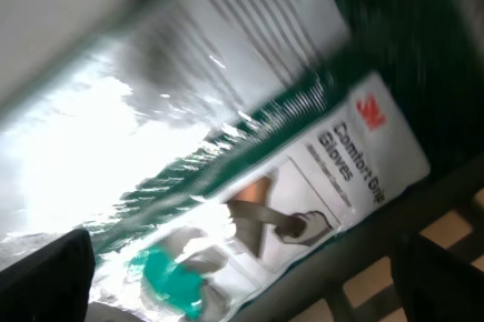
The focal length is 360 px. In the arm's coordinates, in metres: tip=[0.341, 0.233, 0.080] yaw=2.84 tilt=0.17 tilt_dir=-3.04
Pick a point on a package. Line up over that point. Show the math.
Package: at (242, 117)
Spot straight below the gripper: (218, 155)
Gap right in the image ~ 0.010 m
Gap up in the image ~ 0.017 m
Image right, in the arm's axes = (cos(yaw), sin(yaw)) = (cos(2.84), sin(2.84)) = (-0.955, 0.297)
Image up, in the arm's axes = (-sin(yaw), cos(yaw)) = (-0.297, -0.955)
Move = gap right * image right + gap up * image up = 0.010 * (-0.955, 0.297) + 0.017 * (-0.297, -0.955) = (-0.015, -0.013) m
Target = tip + move = (0.341, 0.233) + (-0.015, -0.013) = (0.326, 0.220) m
Length of the move = sqrt((-0.015)**2 + (-0.013)**2) = 0.01985 m
Lined up to begin with (within 0.02 m)? 0.01985 < 0.02, so yes
